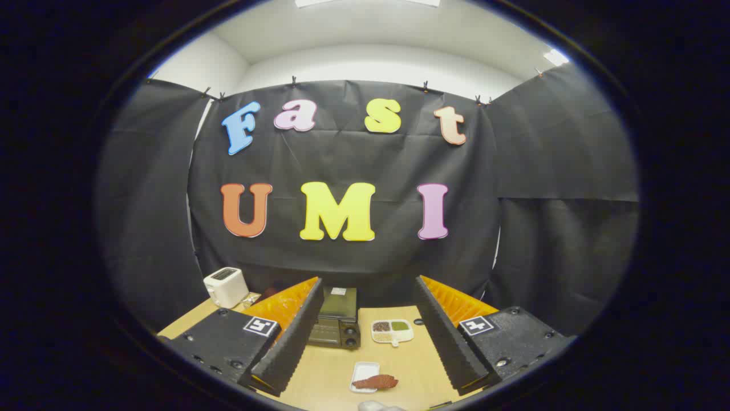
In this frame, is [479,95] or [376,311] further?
[479,95]

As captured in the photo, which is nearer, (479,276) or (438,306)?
(438,306)

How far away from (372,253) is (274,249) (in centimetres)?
48.1

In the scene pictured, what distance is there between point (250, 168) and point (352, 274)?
811 mm

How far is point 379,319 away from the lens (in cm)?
64.9

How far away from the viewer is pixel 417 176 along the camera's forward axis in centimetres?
86.1

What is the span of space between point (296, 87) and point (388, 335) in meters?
1.516

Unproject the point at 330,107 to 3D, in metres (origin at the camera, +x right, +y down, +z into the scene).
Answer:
(-0.215, -0.628, 0.832)

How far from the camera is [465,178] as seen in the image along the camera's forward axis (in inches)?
33.34

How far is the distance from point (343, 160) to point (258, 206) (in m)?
0.500

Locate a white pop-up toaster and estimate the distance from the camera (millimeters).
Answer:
(226, 286), 518 millimeters

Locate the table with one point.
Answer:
(398, 359)

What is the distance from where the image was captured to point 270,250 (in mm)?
786

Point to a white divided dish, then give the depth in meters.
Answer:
(392,331), 0.543 meters

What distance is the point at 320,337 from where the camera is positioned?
404 millimetres

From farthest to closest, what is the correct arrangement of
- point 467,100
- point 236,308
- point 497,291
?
1. point 467,100
2. point 497,291
3. point 236,308

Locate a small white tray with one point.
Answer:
[363, 374]

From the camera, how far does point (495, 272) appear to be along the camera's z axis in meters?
0.791

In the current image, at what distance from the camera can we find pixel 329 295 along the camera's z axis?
560mm

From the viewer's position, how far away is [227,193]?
0.764 meters

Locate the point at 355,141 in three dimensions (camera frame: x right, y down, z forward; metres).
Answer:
(-0.072, -0.378, 0.848)

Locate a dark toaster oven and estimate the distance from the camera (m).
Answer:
(337, 321), 0.407 m
